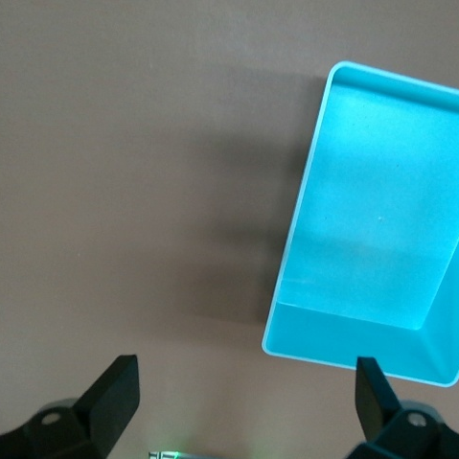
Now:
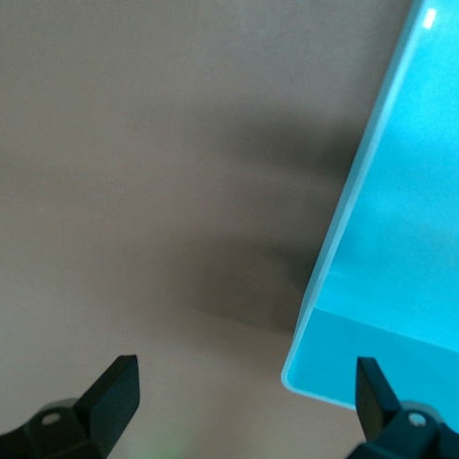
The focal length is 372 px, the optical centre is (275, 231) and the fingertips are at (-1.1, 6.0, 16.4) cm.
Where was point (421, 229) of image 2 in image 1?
[343, 242]
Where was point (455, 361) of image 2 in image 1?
[380, 330]
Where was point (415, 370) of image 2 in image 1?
[353, 338]
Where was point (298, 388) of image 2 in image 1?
[276, 352]
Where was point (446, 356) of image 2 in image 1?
[373, 328]
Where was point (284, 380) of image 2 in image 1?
[264, 348]
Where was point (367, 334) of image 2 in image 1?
[319, 318]
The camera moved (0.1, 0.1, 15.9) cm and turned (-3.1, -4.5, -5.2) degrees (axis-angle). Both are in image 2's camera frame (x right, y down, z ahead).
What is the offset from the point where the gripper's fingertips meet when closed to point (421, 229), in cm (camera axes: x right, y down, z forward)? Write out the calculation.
Same point in image 1: (343, 242)
Lens distortion: small
With the camera's turn undone = (343, 242) rotated by (3.1, 4.5, 5.2) degrees = (373, 229)
Parallax in x = 373 − 421 = -48 px
Pixels from centre = 373 − 275 = 98 px
Depth = (focal length × move right − pixels from centre × move ahead) / parallax = (372 × 0.1 − 98 × 15.9) / (-48) = (37.2 − 1558.2) / (-48) = -1521 / (-48) = 31.7 cm
Right of the camera = (x − centre x) × depth / focal length = (421 − 275) × 31.7 / 372 = 12.4 cm
Down from the camera = (y − centre y) × depth / focal length = (229 − 231) × 31.7 / 372 = -0.2 cm
Offset = (right, down, depth) − fingertips = (12.4, -0.2, 31.7) − (-1.1, 6.0, 16.4) = (13.5, -6.2, 15.3) cm
Would closing now pinch that exact spot? no
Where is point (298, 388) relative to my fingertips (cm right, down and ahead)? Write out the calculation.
Same point in image 1: (276, 352)
Lens distortion: small
With the camera's turn undone = (276, 352) rotated by (3.1, 4.5, 5.2) degrees = (295, 331)
Parallax in y = 331 − 388 = -57 px
Pixels from centre = 331 − 231 = 100 px
Depth = (focal length × move down − pixels from centre × move ahead) / parallax = (372 × 0.1 − 100 × 15.9) / (-57) = (37.2 − 1590) / (-57) = -1552.8 / (-57) = 27.2 cm
Right of the camera = (x − centre x) × depth / focal length = (298 − 275) × 27.2 / 372 = 1.7 cm
Down from the camera = (y − centre y) × depth / focal length = (388 − 231) × 27.2 / 372 = 11.5 cm
Offset = (right, down, depth) − fingertips = (1.7, 11.5, 27.2) − (-1.1, 6.0, 16.4) = (2.8, 5.5, 10.8) cm
Would closing now pinch that exact spot? no
